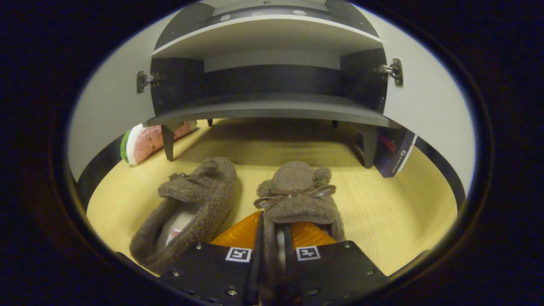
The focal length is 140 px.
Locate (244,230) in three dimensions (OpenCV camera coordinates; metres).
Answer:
(-0.024, 0.069, 0.095)

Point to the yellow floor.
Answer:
(395,212)

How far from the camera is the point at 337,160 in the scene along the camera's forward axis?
0.272 meters

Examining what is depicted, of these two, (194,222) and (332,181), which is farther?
(332,181)

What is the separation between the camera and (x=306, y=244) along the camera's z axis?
0.073 meters

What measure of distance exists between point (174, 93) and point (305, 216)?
1.317 feet

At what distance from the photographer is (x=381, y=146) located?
220 mm

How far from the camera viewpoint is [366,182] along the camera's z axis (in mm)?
208

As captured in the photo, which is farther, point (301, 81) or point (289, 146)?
point (301, 81)

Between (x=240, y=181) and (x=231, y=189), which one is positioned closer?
(x=231, y=189)

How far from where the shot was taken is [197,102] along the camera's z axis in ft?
0.948

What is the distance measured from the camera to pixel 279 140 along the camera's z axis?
346mm

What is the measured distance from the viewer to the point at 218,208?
120 mm

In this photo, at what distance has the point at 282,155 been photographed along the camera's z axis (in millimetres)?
291

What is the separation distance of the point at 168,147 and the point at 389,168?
0.480m

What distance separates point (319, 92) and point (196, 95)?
42.4 centimetres

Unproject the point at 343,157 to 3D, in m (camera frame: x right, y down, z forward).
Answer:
(0.157, 0.003, 0.279)

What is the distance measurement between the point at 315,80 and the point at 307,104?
0.282 m
